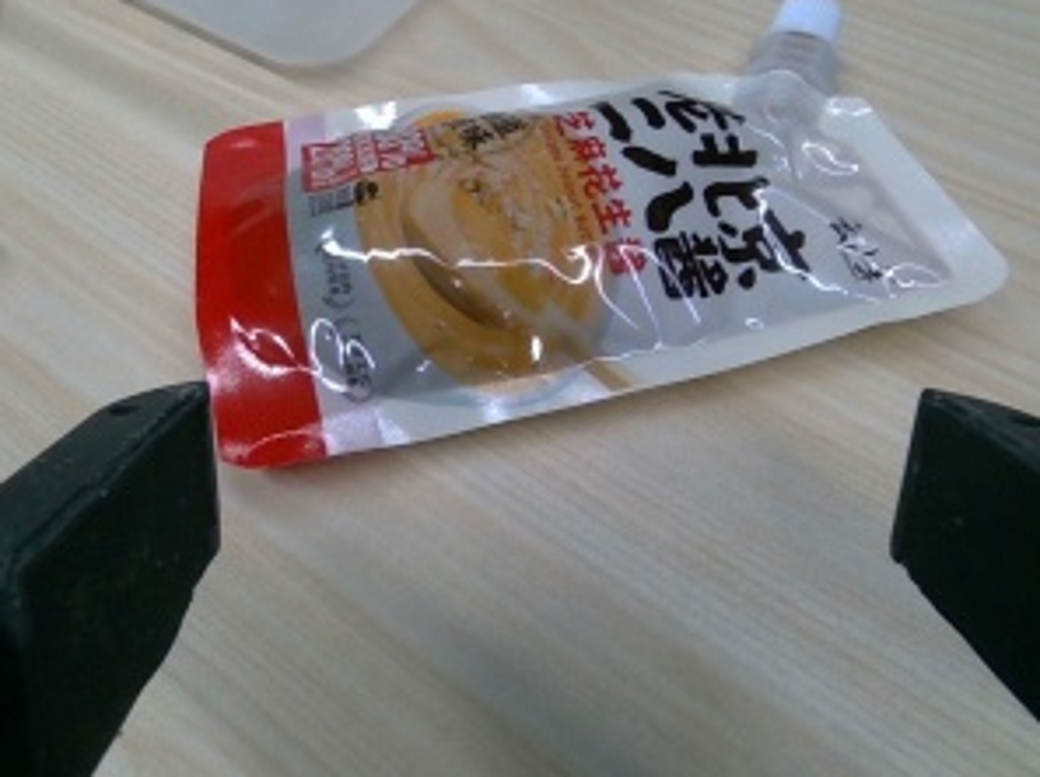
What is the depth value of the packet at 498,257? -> Approximately 6.2 inches
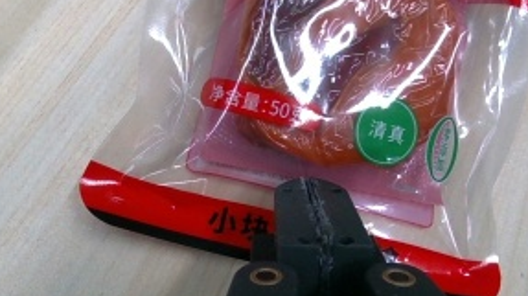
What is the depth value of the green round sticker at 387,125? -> Approximately 4.0 inches
